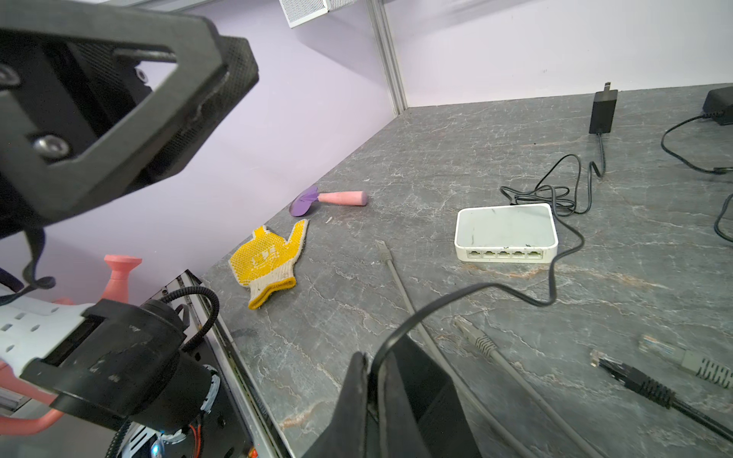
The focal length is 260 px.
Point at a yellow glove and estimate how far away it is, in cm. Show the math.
Location: (263, 260)
Endpoints: (237, 280), (304, 240)
Span in pixels = √((304 - 237)² + (280 - 240)²) = 78 px
True span ≈ 12.8 cm
Distance = focal length · true span / span in pixels = 260 · 12.8 / 78 = 42.7 cm
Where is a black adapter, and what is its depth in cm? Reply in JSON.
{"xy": [604, 102], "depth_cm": 37.5}
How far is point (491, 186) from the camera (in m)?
0.399
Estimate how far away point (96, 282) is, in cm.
45.2
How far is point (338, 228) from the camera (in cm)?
46.1
